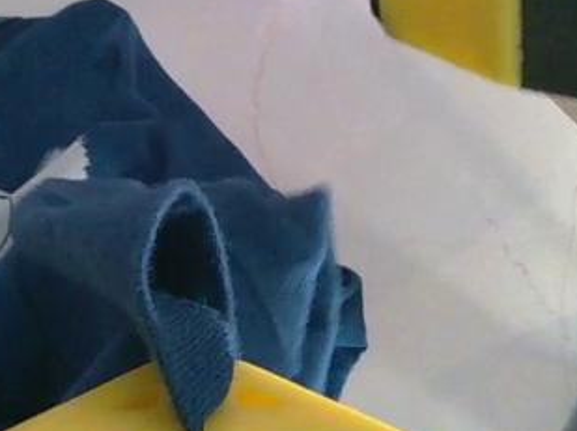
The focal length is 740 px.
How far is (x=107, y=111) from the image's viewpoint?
1.305ft

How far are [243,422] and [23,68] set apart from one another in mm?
363

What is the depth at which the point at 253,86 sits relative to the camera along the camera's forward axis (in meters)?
0.507

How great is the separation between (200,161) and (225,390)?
34.8cm

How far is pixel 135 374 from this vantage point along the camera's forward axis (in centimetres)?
8.8

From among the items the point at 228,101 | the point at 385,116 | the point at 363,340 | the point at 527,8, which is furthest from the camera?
the point at 385,116

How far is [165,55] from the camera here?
0.481 metres

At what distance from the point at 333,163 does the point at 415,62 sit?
0.501ft

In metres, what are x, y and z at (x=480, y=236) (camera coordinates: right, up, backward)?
(0.134, -0.013, -0.547)

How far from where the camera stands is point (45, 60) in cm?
40.5

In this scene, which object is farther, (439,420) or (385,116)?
(385,116)

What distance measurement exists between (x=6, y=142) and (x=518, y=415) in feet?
1.133

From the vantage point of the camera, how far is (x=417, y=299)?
0.489 metres

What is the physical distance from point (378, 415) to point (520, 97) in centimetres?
34.1

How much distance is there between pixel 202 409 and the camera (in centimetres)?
7.7

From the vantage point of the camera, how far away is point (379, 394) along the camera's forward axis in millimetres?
441

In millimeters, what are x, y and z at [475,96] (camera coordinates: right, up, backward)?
(153, 100, -626)

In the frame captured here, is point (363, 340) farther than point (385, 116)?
No

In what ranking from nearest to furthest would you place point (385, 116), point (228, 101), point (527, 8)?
point (527, 8) → point (228, 101) → point (385, 116)

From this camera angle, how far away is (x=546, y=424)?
49.3 cm

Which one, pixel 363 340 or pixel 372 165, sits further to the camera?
pixel 372 165

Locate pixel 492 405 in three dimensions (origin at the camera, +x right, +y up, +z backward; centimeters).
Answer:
(12.0, -11.3, -47.8)
